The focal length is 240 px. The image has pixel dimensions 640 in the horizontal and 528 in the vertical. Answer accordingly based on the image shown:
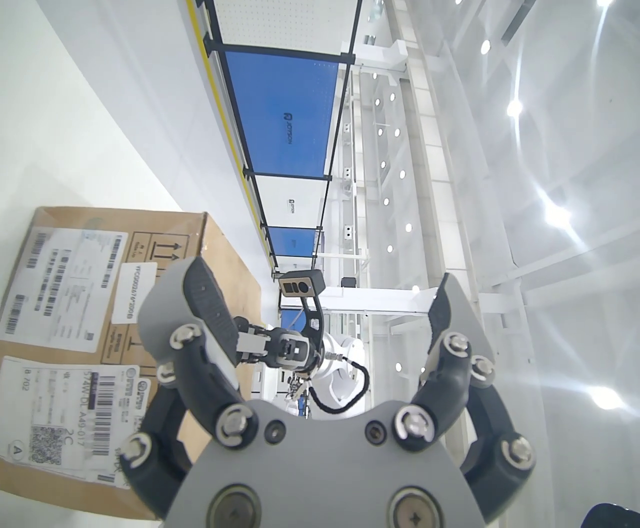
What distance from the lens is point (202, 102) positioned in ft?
5.993

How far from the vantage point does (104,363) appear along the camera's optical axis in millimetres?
166

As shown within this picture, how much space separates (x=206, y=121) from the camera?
1927mm

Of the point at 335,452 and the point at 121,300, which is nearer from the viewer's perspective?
the point at 335,452

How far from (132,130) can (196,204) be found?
2.558 ft

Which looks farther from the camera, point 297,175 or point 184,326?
point 297,175

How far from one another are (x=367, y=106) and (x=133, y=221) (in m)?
10.707

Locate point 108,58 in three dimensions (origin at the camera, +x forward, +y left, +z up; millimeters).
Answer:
(917, 936, 880)

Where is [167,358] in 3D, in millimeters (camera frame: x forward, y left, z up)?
(72, 49, -29)

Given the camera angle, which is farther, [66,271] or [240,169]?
[240,169]

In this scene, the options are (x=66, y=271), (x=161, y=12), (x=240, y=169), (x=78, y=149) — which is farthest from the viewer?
(x=240, y=169)

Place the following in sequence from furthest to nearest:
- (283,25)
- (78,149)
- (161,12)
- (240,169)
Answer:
1. (240,169)
2. (283,25)
3. (161,12)
4. (78,149)

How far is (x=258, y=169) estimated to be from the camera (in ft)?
10.267

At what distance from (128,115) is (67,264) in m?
1.368

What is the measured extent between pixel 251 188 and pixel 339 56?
213.2cm

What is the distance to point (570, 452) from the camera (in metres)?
2.909

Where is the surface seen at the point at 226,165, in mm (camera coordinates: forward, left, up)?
(2468, 1041, 1035)

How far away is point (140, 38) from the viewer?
108.0 centimetres

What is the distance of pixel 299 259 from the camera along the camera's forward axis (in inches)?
235.62

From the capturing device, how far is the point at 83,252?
0.621 feet

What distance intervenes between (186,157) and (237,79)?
0.993 metres

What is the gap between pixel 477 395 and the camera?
2.92 inches

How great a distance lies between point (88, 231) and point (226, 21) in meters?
2.365
